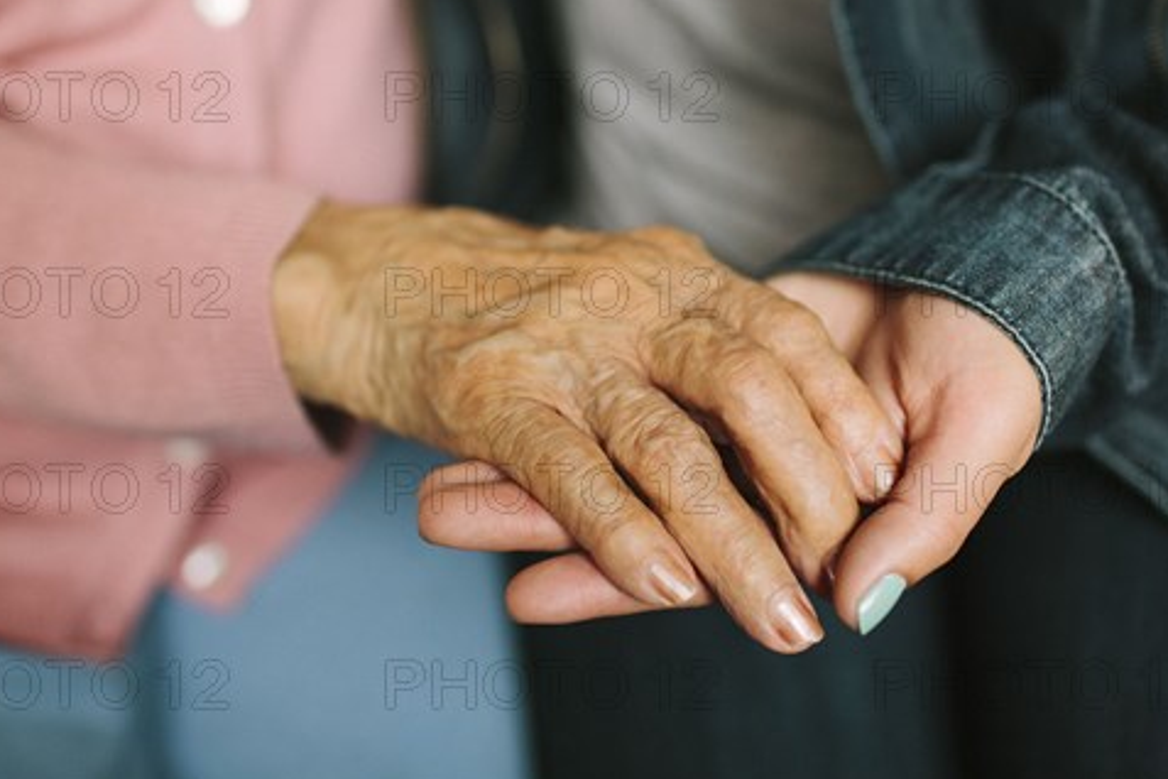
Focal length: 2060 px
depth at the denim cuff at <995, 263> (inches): 20.8
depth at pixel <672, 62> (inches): 25.8
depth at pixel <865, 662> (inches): 24.3
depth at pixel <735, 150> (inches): 26.1
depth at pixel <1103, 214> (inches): 21.4
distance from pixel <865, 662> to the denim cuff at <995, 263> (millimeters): 148
